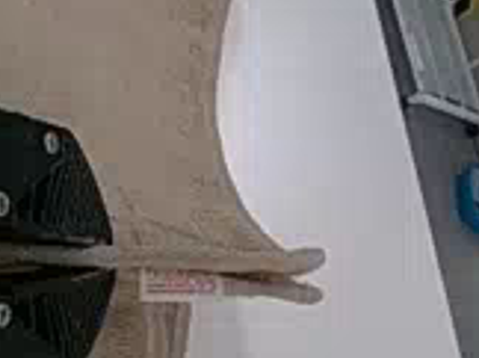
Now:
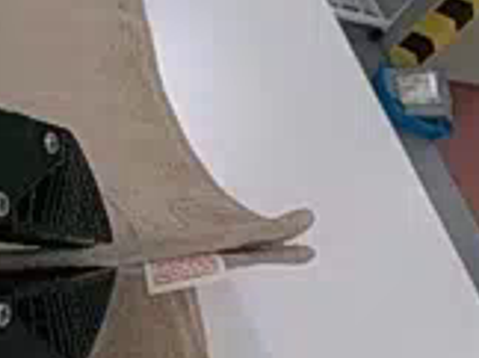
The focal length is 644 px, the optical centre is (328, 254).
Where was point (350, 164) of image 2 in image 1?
out of view
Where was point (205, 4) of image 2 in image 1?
[285, 210]
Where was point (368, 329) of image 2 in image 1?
out of view
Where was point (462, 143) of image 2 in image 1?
out of view
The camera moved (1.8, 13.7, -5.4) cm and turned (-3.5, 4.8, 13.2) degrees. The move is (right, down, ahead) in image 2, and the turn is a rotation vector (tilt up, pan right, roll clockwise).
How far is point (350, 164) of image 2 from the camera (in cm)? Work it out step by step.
Match in image 1: out of view, so can't triangulate
Estimated depth ~ 47.8 cm
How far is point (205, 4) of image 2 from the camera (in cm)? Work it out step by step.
Match in image 1: (285, 210)
Lens distortion: small
With the camera's turn undone = (285, 210) rotated by (3.5, -4.8, -13.2) degrees = (217, 187)
Parallax in y = 187 - 4 = 183 px
Pixels from centre = 187 - 254 = -67 px
Depth = (focal length * move down - pixels from centre * move ahead) / parallax = (644 * 13.7 - (-67) * (-5.4)) / 183 = (8822.8 - 361.8) / 183 = 8461 / 183 = 46.2 cm
